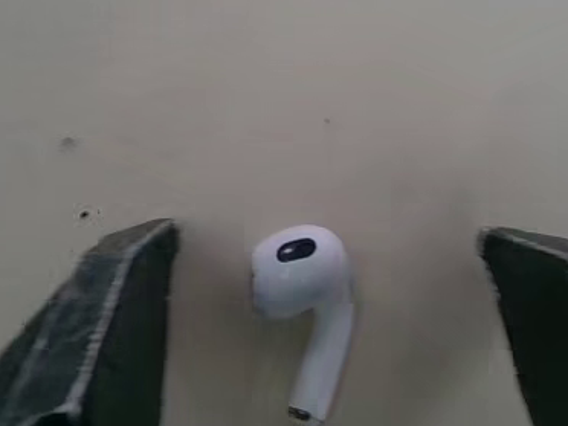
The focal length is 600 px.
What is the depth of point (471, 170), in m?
0.110
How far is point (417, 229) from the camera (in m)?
0.109
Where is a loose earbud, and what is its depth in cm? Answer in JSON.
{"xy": [303, 284], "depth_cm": 10.4}
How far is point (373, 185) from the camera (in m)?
0.109
